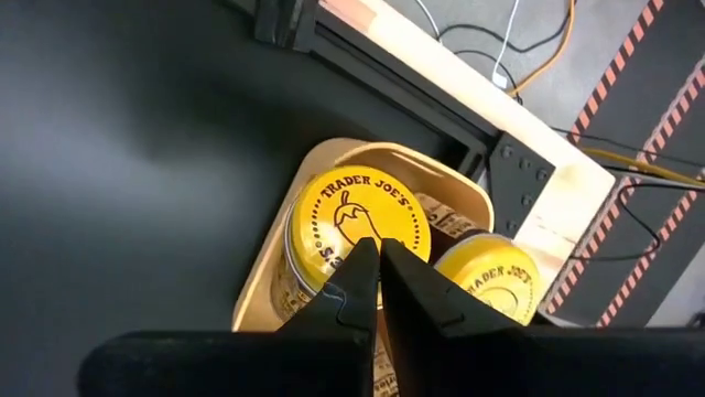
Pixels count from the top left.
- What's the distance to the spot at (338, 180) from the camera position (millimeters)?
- ~126 millimeters
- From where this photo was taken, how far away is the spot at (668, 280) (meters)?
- ~2.144 meters
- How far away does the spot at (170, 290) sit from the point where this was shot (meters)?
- ~0.202 meters
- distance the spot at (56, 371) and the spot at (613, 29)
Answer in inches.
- ~70.3 inches
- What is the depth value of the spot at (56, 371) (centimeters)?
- ~19.4 centimeters
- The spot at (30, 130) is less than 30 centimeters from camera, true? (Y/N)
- Y
